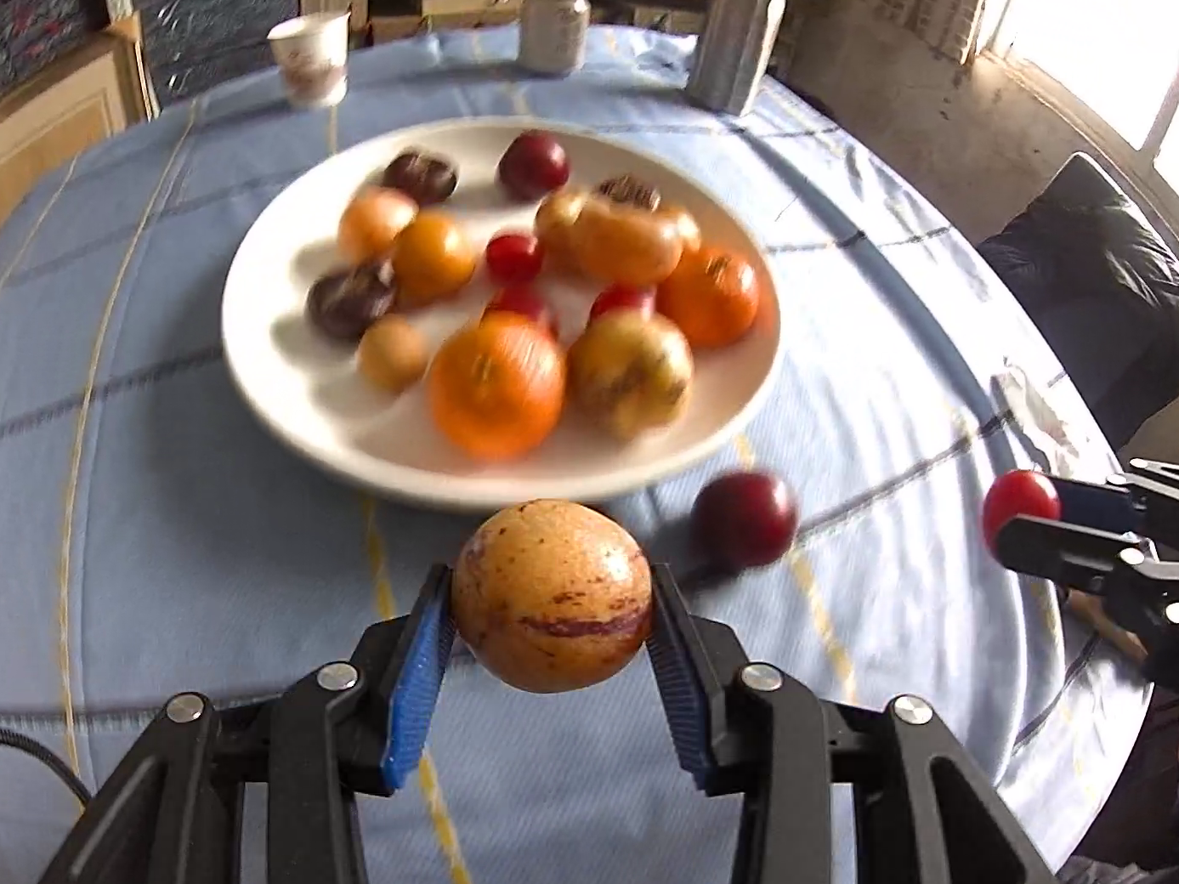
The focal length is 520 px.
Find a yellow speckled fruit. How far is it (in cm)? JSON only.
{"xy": [552, 581], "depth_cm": 9.7}
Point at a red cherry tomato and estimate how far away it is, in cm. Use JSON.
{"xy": [514, 256], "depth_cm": 22.3}
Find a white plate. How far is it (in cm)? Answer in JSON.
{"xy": [297, 378], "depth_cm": 19.5}
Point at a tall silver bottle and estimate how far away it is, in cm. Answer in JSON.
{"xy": [751, 29], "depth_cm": 33.1}
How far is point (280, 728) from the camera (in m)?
0.062
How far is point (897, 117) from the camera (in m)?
1.051
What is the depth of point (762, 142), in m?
0.375
